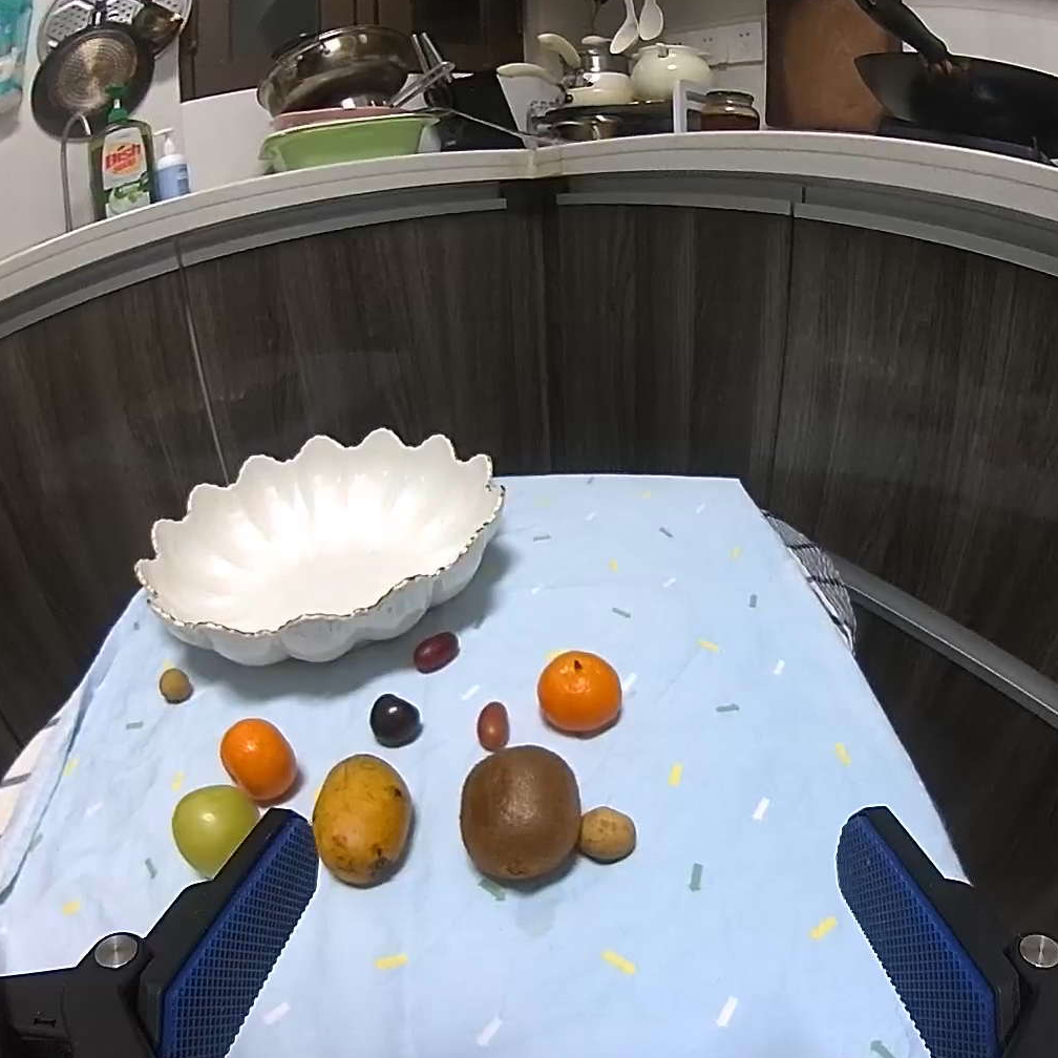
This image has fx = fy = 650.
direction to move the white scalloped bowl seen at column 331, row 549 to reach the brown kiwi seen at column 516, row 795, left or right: right
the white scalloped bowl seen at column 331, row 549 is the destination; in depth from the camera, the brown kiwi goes farther
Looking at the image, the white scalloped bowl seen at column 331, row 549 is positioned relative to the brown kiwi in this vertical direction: up.
